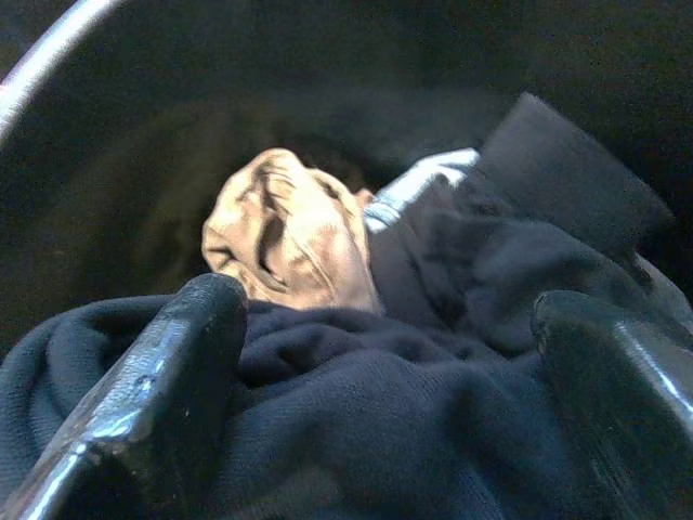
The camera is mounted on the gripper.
[request] Say the depth of the spot at pixel [560, 385]. Tell me briefly.
[reply] About 8.8 cm.
[request] How far away does the spot at pixel [341, 427] sit from the point where this was shot? Tell me briefly.
[reply] It's roughly 7.8 cm from the lens.
[request] How far back from the lens is the spot at pixel [527, 398]? Tell me briefly.
[reply] Close to 8.8 cm.
[request] What's the length of the vector from the spot at pixel [279, 408] to the spot at pixel [341, 427]? Tell me briefly.
[reply] About 1.3 cm.
[request] From this vantage point, how far off is the spot at pixel [279, 408]? Tell me briefly.
[reply] Approximately 8.3 cm.
[request] How much distance separates the camera from the spot at pixel [325, 386]? Tell me briefly.
[reply] The depth is 8.4 cm.
[request] Tell me how far it is between the spot at pixel [560, 385] and the spot at pixel [527, 398]. Tell me briefly.
[reply] Estimated: 0.7 cm.
